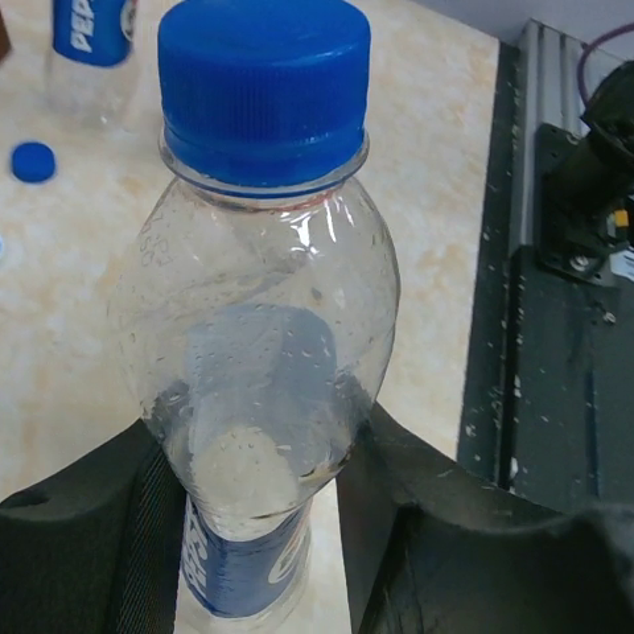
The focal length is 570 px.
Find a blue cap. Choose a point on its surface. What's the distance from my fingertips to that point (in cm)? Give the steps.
Where the fingertips would meet: pixel (265, 391), depth: about 14.9 cm
Blue cap: pixel (262, 60), depth: about 6.9 cm
Ahead = object depth - fingertip depth = 6.9 - 14.9 = -8.0 cm
Right of the fingertips: about 0.0 cm
Down from the fingertips: about -5.0 cm
Total distance = sqrt(ahead^2 + right^2 + down^2) = sqrt((-8.0)^2 + 0.0^2 + (-5.0)^2) = 9.4 cm
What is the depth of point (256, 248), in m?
0.084
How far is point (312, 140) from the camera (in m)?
0.076
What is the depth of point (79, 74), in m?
0.390
